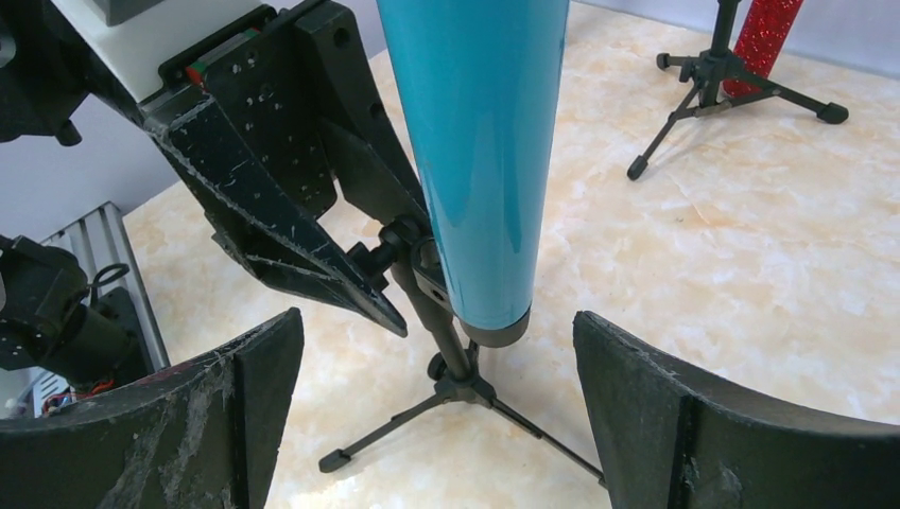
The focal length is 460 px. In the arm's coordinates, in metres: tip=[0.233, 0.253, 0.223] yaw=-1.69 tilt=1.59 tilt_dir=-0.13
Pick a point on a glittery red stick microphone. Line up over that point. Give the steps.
Glittery red stick microphone: pixel (766, 23)
Spot straight below the gripper: (517, 491)
Error right in the picture ≈ 0.271 m
Error up in the picture ≈ 0.341 m
Picture right, in the arm's axes = (cos(yaw), sin(yaw)) = (cos(-1.69), sin(-1.69)) = (-0.119, -0.993)
Picture up, in the arm's axes = (-sin(yaw), cos(yaw)) = (0.993, -0.119)
Move = error right × picture right + error up × picture up = 0.271 × (-0.119, -0.993) + 0.341 × (0.993, -0.119) = (0.306, -0.310) m
Goal = tip + move = (0.233, 0.253) + (0.306, -0.310) = (0.539, -0.057) m
Length of the move = √(0.306² + (-0.310)²) = 0.436 m
Lined up already (within 0.02 m)? 0.436 ≥ 0.02, so no
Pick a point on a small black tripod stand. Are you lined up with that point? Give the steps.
Small black tripod stand: pixel (710, 68)
Spot straight below the gripper: (517, 491)
Error right in the picture ≈ 0.219 m
Error up in the picture ≈ 0.317 m
Picture right, in the arm's axes = (cos(yaw), sin(yaw)) = (cos(-1.69), sin(-1.69)) = (-0.119, -0.993)
Picture up, in the arm's axes = (-sin(yaw), cos(yaw)) = (0.993, -0.119)
Move = error right × picture right + error up × picture up = 0.219 × (-0.119, -0.993) + 0.317 × (0.993, -0.119) = (0.289, -0.255) m
Goal = tip + move = (0.233, 0.253) + (0.289, -0.255) = (0.522, -0.002) m
Length of the move = √(0.289² + (-0.255)²) = 0.385 m
Lined up (within 0.02 m)? 0.385 ≥ 0.02, so no
